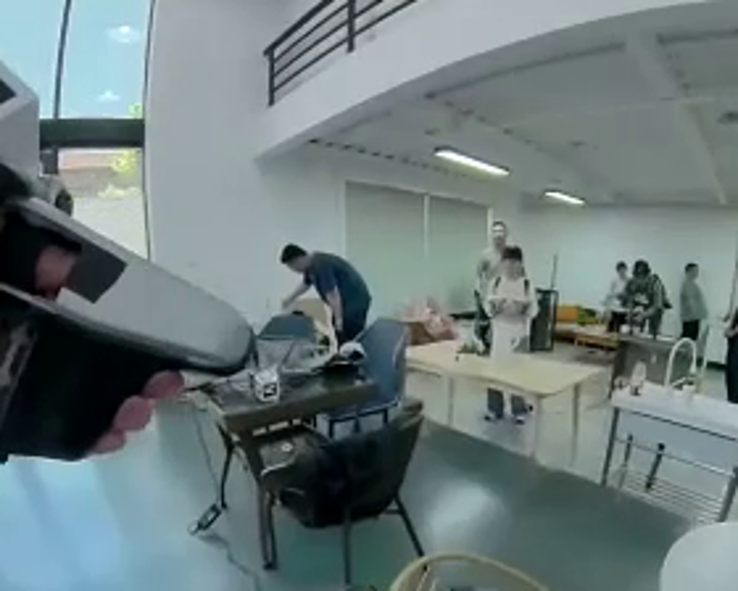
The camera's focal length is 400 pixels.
Q: what is distance of point 367,162 to the camera
(Unit: cm)
A: I'd say 572cm.
Q: what is distance of the dark office chair at 349,470 to the camera
(Unit: cm)
A: I'd say 94cm.
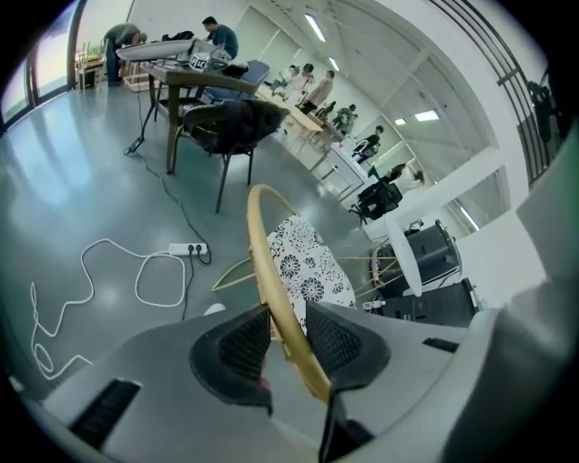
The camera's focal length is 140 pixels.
Q: what is distance of point 179,275 to the camera
(Unit: cm)
A: I'd say 60cm.
Q: what is distance of point 269,176 to the camera
(Unit: cm)
A: I'd say 140cm.
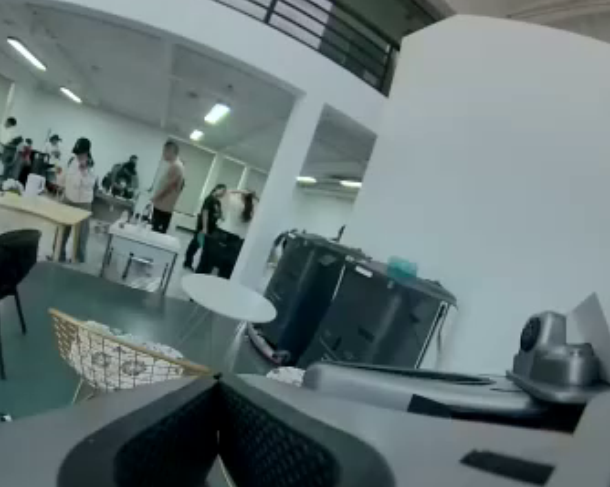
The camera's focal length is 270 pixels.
Q: what is distance of the table at 229,300 to the camera
(Unit: cm)
A: I'd say 132cm.
Q: what is distance of point 375,2 to the camera
(Unit: cm)
A: I'd say 407cm.
